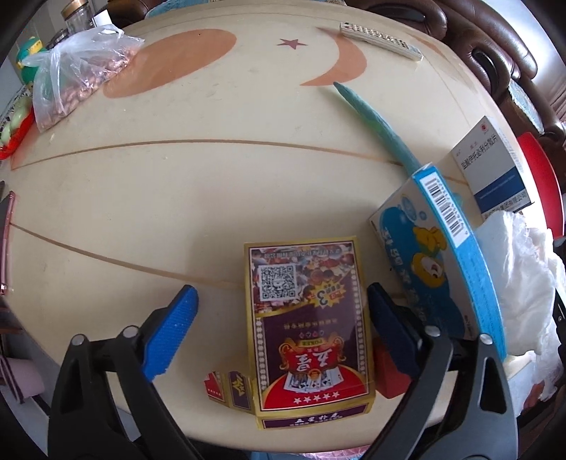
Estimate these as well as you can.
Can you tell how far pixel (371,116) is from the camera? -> The camera is 15.2 cm from pixel (371,116).
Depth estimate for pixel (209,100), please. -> Looks like 16.4 cm.
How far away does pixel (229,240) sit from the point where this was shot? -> 12.7 cm.
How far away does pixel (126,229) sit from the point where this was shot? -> It's roughly 12.5 cm from the lens.
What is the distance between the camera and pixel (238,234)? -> Around 12.8 cm.
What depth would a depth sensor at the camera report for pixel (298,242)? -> 10.6 cm from the camera.
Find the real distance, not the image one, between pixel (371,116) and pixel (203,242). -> I'd say 15.9 cm.
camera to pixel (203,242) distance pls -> About 12.5 cm.
